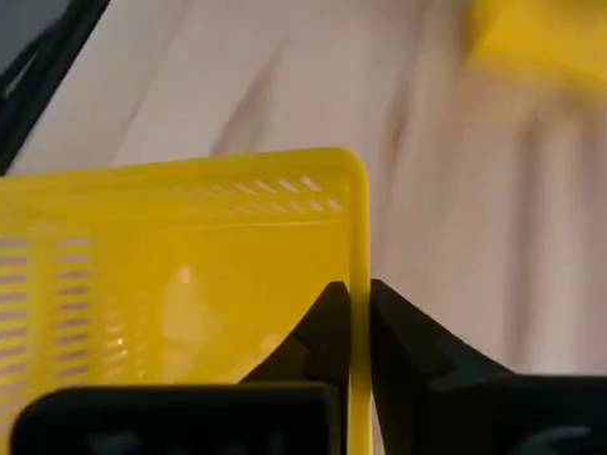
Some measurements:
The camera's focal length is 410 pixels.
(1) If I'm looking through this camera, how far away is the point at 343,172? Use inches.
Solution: 4.1 in
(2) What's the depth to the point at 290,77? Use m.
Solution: 0.285 m
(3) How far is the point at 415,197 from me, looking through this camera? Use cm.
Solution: 26.6 cm
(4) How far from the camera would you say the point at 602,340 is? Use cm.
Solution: 24.9 cm
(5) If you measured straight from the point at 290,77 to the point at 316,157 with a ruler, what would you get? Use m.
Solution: 0.200 m
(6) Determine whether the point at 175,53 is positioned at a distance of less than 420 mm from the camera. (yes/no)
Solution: yes
